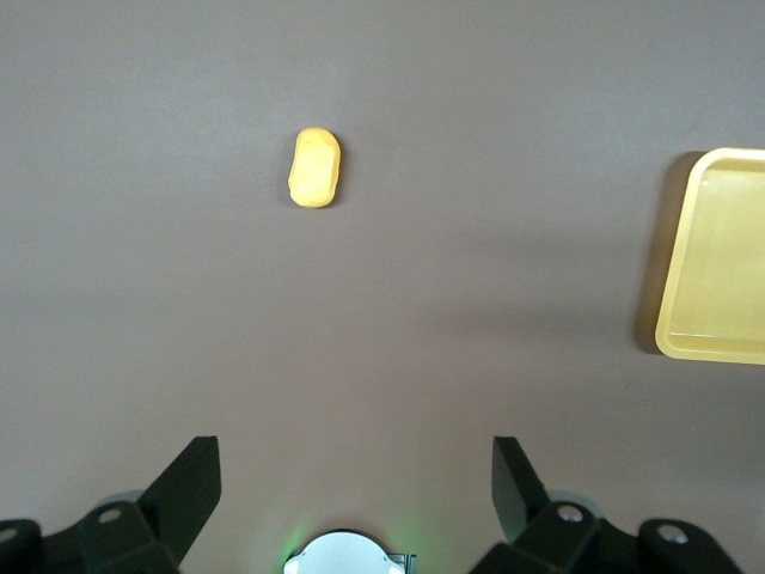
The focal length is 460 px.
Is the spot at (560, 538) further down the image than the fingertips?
Yes.
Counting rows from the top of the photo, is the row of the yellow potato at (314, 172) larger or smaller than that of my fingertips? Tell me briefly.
The row number is smaller for the yellow potato at (314, 172).
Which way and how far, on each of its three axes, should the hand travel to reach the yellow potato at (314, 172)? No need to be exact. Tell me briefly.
The move is 7 centimetres to the left, 17 centimetres up and 39 centimetres forward.
